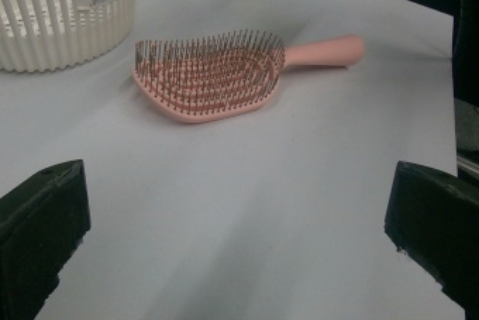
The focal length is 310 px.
Hey, how wide's the pink handle at pixel (337,51)? Round it. Don't use digits. two centimetres
Find the real distance, not the image one, between the pink handle at pixel (337,51) and the hairbrush at pixel (206,76). Round it. Don't use digits. thirteen centimetres
Which of the two, the pink handle at pixel (337,51) or the basket at pixel (30,27), is further from the camera? the pink handle
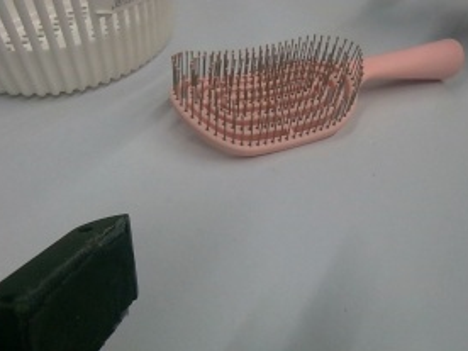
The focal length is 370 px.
Find the real distance, not the image one, between the basket at pixel (22,46) and the hairbrush at pixel (265,97). Round it. Don't use digits. thirteen centimetres
Which of the two, the hairbrush at pixel (265,97) or the pink handle at pixel (429,61), is further from the camera? the pink handle
